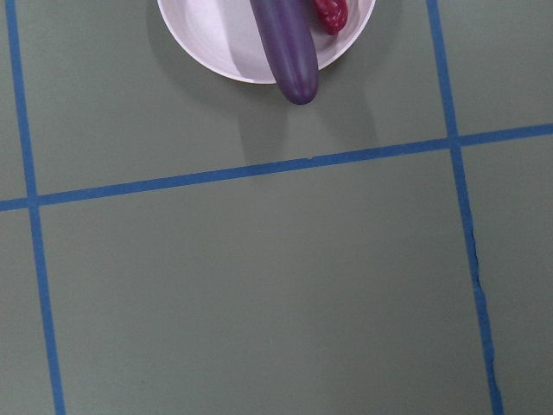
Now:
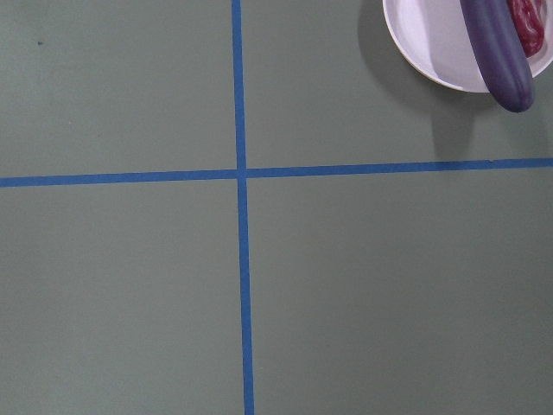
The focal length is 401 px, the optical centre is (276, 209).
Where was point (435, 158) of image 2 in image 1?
[246, 163]
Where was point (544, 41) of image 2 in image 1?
[354, 13]
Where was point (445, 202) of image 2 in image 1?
[260, 212]
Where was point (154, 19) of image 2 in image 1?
out of view
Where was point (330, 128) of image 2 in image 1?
[126, 140]
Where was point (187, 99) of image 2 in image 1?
out of view
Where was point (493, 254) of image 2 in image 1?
[319, 265]
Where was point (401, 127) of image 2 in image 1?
[205, 131]
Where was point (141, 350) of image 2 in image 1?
out of view
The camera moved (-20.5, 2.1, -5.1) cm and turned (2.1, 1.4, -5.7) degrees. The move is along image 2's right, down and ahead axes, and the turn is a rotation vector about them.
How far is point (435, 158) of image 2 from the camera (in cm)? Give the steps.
Match in image 1: (246, 163)
Lens distortion: small
Corrected for the turn = (246, 163) rotated by (-2.1, -1.4, 5.7) degrees = (240, 175)
Disparity in x = 240 - 435 = -195 px
Pixels from centre = 240 - 276 = -36 px
Depth = (focal length * move right - pixels from centre * move ahead) / disparity = (401 * (-20.5) - (-36) * (-5.1)) / (-195) = (-8220.5 - 183.6) / (-195) = -8404.1 / (-195) = 43.1 cm
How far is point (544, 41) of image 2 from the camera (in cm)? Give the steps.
Match in image 1: (354, 13)
Lens distortion: small
Corrected for the turn = (354, 13) rotated by (-2.1, -1.4, 5.7) degrees = (361, 40)
Disparity in x = 361 - 544 = -183 px
Pixels from centre = 361 - 276 = 85 px
Depth = (focal length * move right - pixels from centre * move ahead) / disparity = (401 * (-20.5) - 85 * (-5.1)) / (-183) = (-8220.5 - (-433.5)) / (-183) = -7787 / (-183) = 42.6 cm
